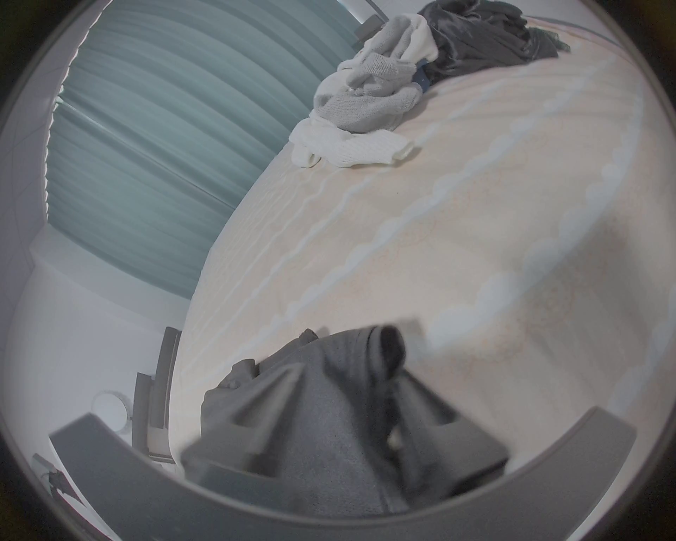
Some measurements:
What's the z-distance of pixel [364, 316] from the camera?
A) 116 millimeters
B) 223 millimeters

A

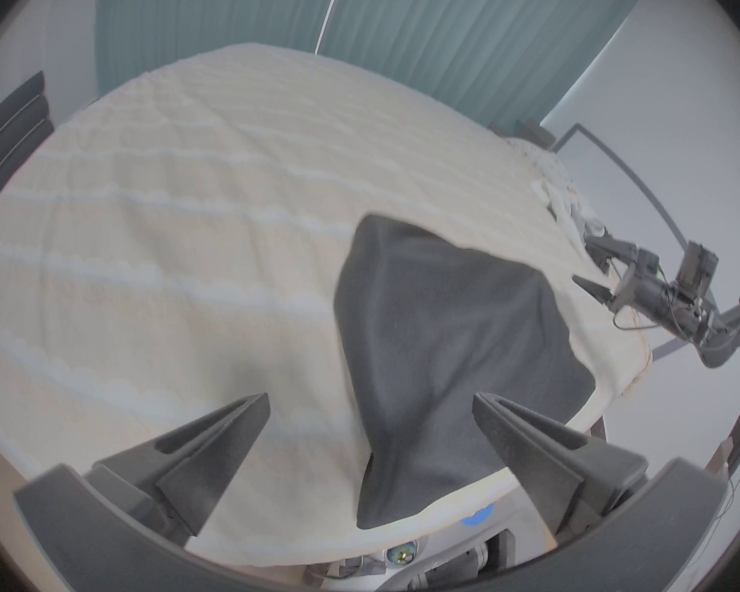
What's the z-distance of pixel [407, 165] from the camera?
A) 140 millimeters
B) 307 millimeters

B

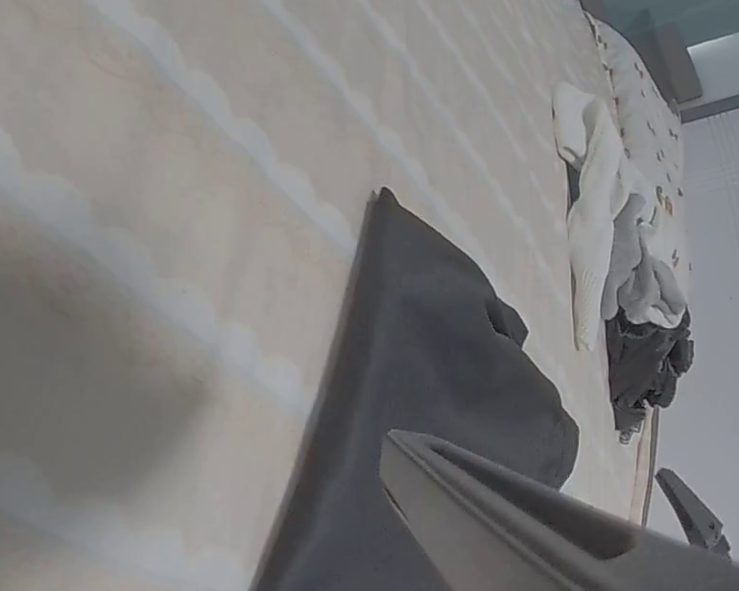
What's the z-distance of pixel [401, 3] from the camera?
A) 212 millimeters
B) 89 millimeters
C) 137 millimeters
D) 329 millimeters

D

